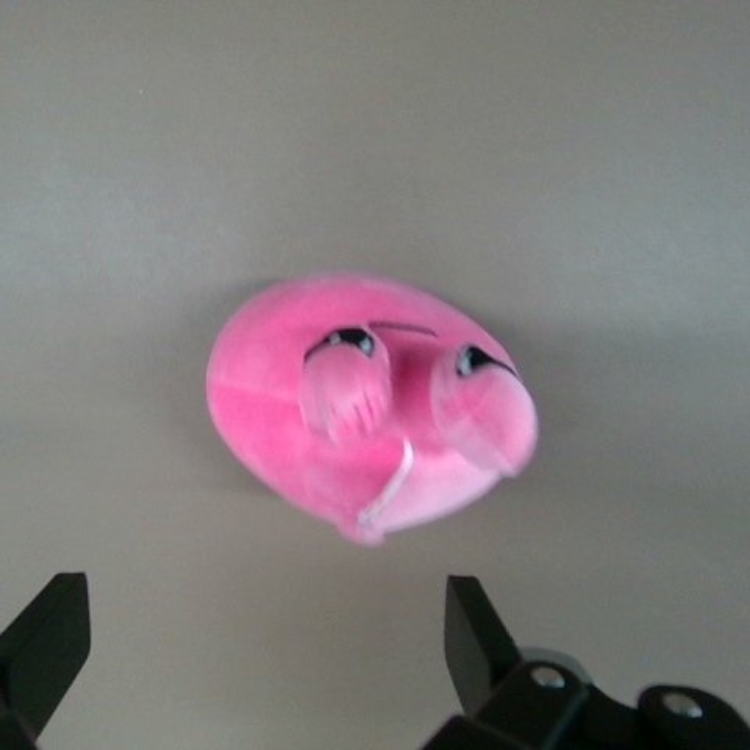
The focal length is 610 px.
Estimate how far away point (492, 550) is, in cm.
45.2
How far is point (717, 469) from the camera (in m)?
0.444
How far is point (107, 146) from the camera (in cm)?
40.7
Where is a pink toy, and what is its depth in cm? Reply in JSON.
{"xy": [360, 394], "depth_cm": 25.2}
